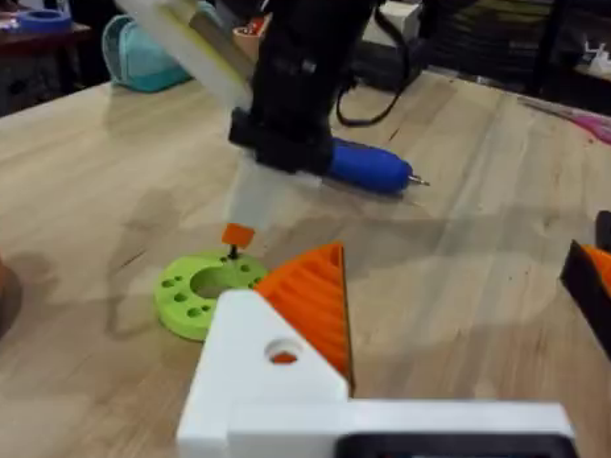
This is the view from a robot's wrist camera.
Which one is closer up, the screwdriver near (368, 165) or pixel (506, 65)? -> screwdriver near (368, 165)
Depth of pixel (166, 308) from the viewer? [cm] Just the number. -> 35.4
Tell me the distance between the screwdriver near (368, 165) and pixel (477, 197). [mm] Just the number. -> 139
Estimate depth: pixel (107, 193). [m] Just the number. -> 0.504
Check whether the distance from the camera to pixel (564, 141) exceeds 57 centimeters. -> yes
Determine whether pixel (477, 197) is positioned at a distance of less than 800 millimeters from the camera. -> yes
